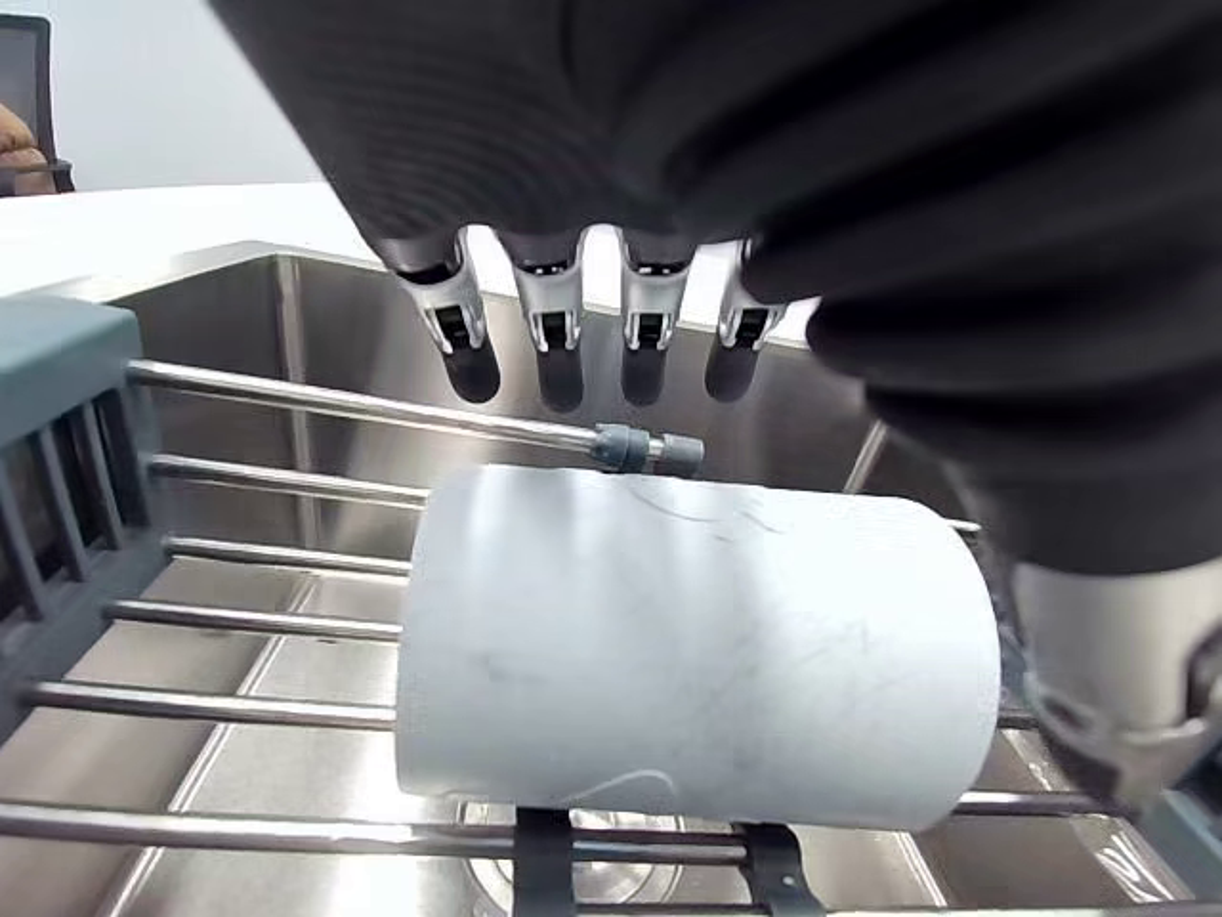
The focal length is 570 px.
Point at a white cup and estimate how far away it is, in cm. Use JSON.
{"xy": [699, 660], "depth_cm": 10.3}
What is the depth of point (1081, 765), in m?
0.083
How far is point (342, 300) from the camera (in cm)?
34.4
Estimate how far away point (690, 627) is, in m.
0.105
